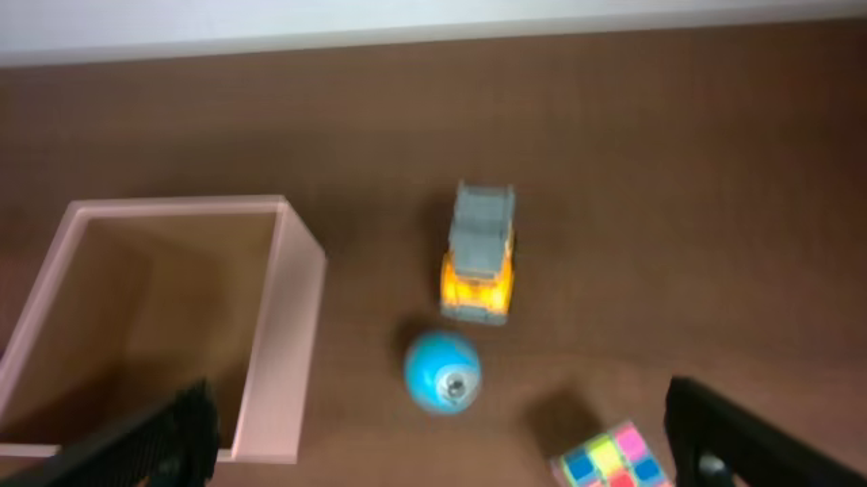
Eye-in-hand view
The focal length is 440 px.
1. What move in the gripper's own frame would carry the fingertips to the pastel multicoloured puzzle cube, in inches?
right 4.6 inches; down 6.9 inches; forward 5.0 inches
